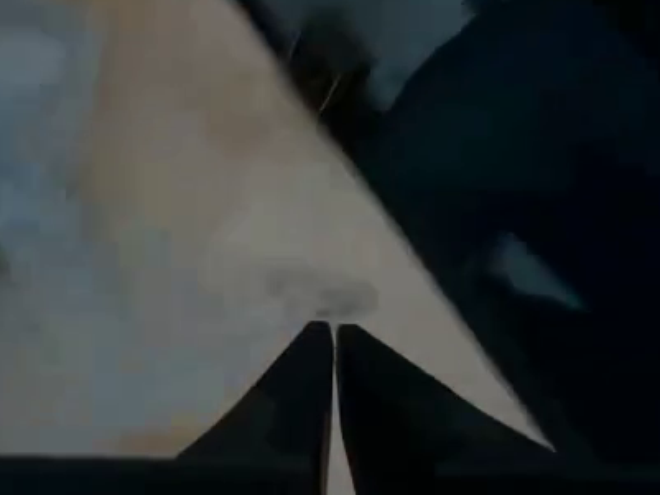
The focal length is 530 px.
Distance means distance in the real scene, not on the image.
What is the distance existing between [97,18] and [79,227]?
153mm

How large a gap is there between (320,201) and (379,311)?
0.08 meters

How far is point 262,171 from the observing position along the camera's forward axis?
336 millimetres

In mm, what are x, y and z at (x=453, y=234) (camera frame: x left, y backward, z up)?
(-79, -356, 8)

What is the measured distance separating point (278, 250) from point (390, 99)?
0.468ft

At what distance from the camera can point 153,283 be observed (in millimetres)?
292

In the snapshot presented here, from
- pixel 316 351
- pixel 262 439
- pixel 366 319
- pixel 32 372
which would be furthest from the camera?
pixel 366 319

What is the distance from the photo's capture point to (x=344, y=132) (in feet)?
1.15

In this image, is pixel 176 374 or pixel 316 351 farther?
pixel 176 374

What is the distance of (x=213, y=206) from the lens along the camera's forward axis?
31.8cm

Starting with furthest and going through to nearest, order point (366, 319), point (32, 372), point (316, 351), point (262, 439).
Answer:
point (366, 319)
point (32, 372)
point (316, 351)
point (262, 439)

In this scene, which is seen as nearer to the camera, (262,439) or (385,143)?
(262,439)

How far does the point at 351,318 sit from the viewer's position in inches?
12.43

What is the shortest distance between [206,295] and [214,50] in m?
0.17

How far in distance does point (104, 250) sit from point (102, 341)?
0.170 feet

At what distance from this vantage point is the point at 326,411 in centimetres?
7.0

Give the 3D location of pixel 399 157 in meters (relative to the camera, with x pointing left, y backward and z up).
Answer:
(-0.045, -0.364, 0.061)

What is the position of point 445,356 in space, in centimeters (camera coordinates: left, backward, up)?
(-6.8, -32.3, -6.5)

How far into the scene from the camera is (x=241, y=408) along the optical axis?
6.8 cm

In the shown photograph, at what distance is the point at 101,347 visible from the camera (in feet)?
0.89

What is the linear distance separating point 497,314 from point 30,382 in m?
0.27

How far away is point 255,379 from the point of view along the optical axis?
288mm
